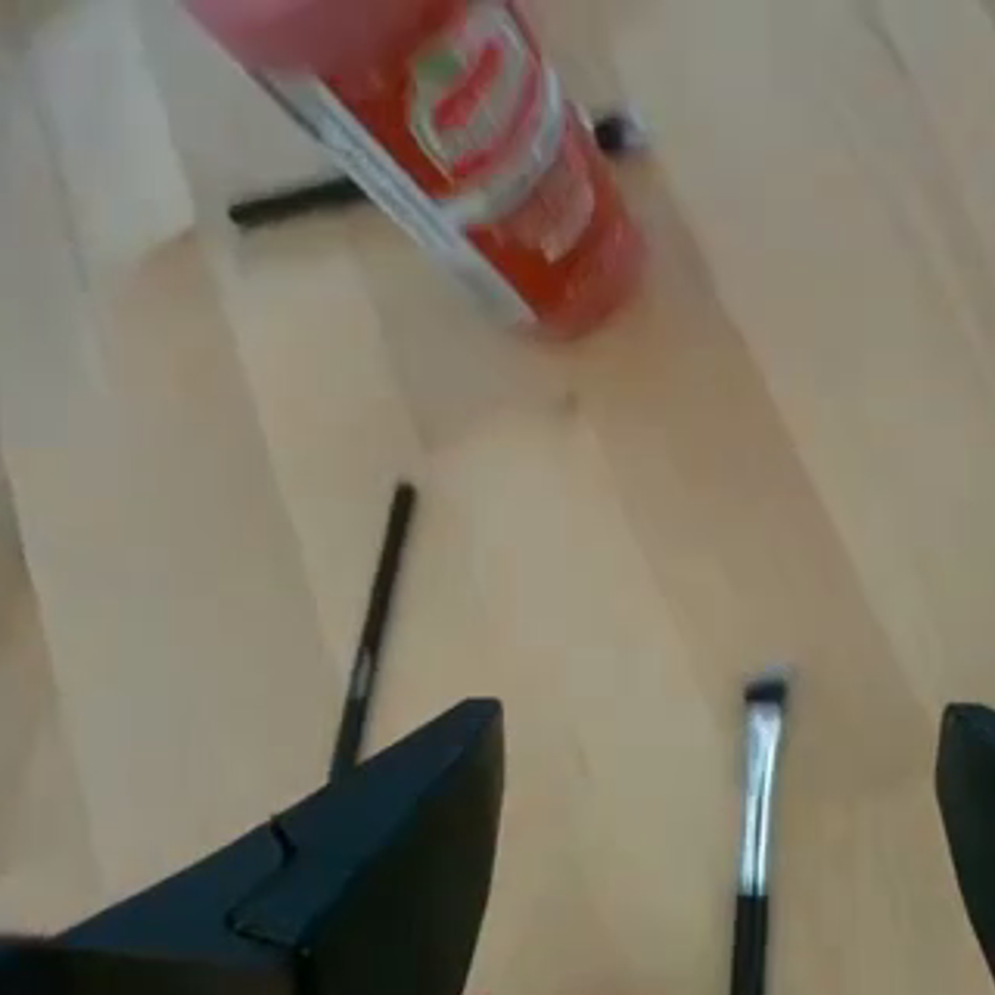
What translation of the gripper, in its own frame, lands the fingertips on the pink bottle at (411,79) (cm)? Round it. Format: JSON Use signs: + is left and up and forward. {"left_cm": 5, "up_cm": 8, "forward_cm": 10}
